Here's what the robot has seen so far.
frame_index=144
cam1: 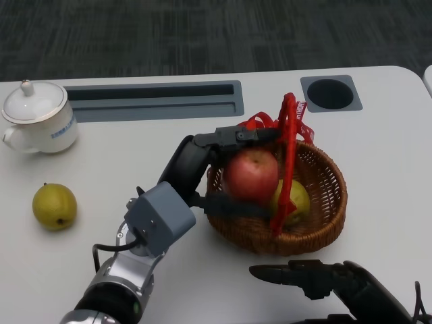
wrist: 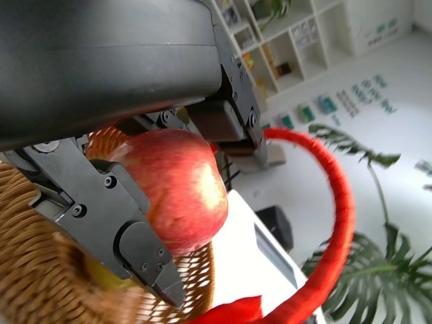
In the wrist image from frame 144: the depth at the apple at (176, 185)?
roughly 0.4 feet

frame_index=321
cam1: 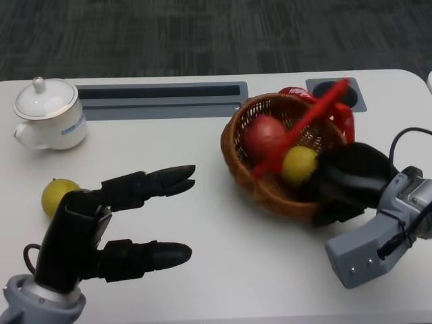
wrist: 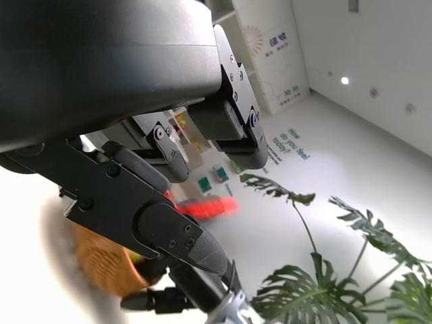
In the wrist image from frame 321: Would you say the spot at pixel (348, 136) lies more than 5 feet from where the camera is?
yep

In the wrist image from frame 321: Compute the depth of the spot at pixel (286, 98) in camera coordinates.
roughly 13.5 feet

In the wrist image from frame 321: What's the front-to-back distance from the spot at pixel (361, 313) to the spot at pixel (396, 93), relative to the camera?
roughly 4.2 feet

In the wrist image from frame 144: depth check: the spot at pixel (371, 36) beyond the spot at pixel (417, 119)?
yep

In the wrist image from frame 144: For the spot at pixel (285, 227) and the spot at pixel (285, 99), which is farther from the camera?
the spot at pixel (285, 99)

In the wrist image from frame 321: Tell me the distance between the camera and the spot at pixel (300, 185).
roughly 10.2 feet

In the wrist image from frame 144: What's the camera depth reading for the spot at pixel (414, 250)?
roughly 6.7 feet

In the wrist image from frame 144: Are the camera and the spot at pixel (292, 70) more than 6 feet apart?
yep

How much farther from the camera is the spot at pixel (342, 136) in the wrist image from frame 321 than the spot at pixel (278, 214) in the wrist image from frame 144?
3.0 feet

